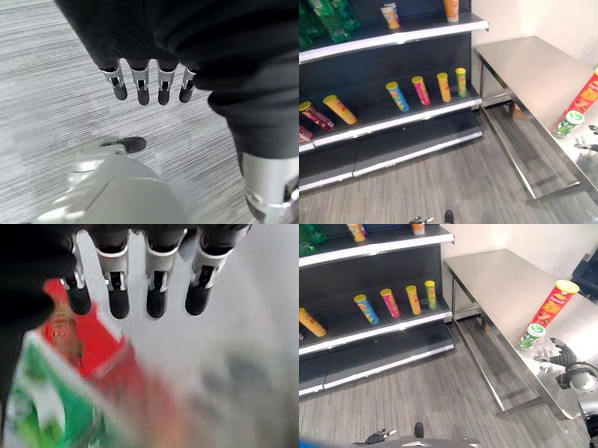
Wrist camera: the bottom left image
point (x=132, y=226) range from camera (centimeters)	8.4
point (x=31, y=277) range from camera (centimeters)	5.2
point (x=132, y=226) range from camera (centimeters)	8.4
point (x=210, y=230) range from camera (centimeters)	9.4
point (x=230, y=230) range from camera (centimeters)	9.5
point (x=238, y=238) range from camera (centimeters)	10.2
